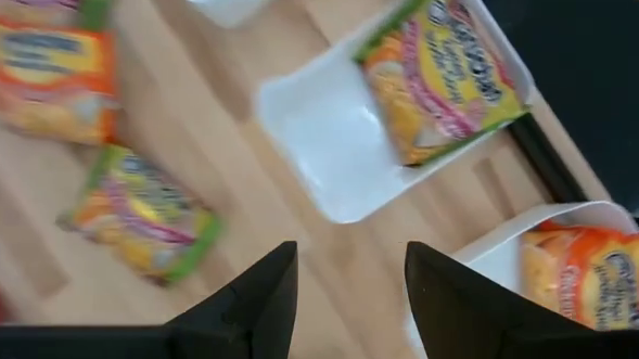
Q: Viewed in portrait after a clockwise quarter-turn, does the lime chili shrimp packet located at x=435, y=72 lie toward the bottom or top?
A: Bottom
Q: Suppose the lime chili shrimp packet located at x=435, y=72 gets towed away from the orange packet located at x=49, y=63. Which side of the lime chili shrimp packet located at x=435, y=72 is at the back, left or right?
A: Left
